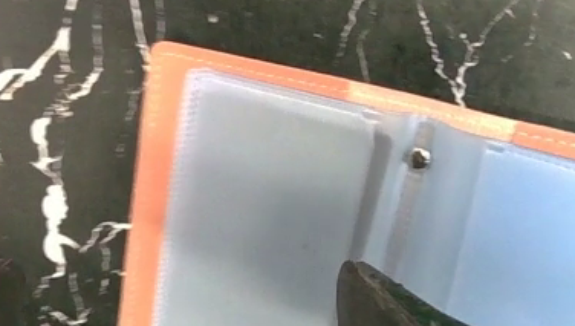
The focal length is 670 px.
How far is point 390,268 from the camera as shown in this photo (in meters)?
0.189

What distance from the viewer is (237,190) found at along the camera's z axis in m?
0.192

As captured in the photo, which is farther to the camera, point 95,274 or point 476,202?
point 95,274

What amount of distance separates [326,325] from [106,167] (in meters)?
0.087

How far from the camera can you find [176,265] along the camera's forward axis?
202 millimetres

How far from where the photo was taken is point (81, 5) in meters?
0.201

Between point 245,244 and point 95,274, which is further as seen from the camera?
point 95,274

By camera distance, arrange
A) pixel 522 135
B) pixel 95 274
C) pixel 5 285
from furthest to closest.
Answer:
pixel 95 274, pixel 522 135, pixel 5 285

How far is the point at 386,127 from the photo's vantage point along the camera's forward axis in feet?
0.592

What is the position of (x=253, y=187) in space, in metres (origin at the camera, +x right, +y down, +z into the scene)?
(-0.010, 0.007, 0.190)

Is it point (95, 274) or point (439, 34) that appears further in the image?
point (95, 274)

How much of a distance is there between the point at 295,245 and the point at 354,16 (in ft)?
0.211

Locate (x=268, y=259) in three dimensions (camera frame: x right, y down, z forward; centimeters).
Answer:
(-0.6, 2.8, 19.1)

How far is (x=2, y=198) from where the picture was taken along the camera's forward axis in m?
0.229

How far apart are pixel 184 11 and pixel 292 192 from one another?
0.200 ft

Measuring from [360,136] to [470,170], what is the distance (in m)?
0.029

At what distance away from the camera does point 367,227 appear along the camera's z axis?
7.27 inches

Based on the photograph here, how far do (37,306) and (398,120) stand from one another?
0.150 metres

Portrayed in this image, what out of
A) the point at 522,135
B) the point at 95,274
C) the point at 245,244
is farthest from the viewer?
the point at 95,274

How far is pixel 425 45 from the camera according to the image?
17.6 centimetres

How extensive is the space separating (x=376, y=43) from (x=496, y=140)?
0.039 m

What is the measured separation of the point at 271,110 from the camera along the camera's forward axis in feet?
0.600

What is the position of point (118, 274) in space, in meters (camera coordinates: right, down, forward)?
(-0.058, 0.038, 0.222)
